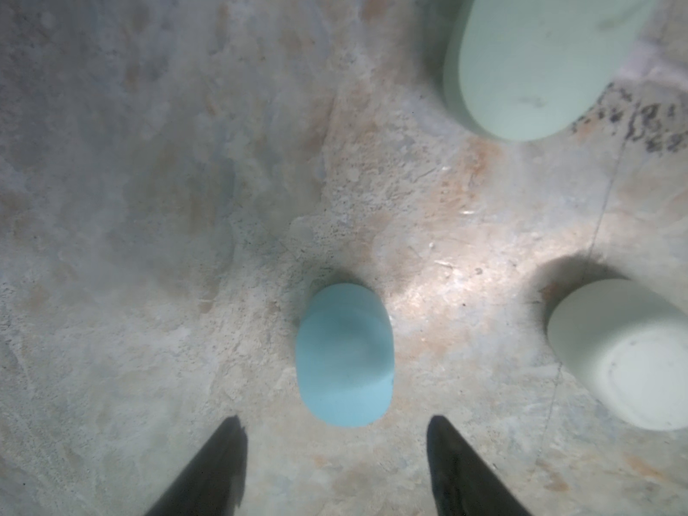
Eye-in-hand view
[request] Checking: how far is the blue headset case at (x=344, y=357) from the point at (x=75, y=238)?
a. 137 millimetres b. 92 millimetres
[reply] a
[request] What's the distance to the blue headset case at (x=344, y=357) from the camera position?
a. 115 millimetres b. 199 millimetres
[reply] a
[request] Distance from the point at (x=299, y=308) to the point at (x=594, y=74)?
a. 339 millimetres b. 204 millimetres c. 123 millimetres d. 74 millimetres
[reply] c
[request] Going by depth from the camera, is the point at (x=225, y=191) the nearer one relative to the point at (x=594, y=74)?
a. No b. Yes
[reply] a
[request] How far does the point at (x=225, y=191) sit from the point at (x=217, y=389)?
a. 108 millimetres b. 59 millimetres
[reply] a
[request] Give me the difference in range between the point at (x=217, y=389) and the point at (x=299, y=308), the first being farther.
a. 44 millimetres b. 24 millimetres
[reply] b
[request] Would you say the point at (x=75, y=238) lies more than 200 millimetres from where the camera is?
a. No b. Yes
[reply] a
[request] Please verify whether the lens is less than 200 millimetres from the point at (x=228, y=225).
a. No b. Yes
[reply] b
